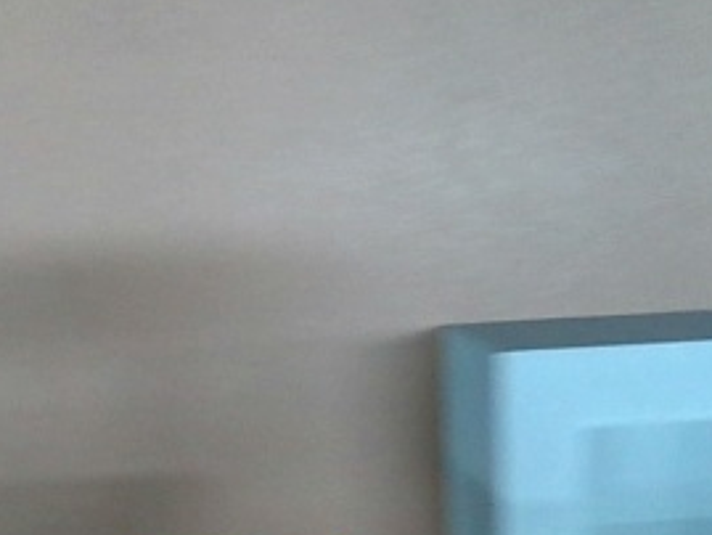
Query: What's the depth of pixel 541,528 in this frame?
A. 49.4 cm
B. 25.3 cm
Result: B. 25.3 cm
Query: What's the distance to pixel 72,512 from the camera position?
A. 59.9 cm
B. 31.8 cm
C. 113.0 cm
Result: B. 31.8 cm
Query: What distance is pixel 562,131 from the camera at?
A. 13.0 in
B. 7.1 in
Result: A. 13.0 in
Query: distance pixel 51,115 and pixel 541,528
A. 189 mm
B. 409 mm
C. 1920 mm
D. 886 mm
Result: A. 189 mm
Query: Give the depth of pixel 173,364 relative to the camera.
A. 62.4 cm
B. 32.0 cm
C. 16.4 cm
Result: B. 32.0 cm
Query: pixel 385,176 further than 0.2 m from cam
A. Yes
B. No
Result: A. Yes
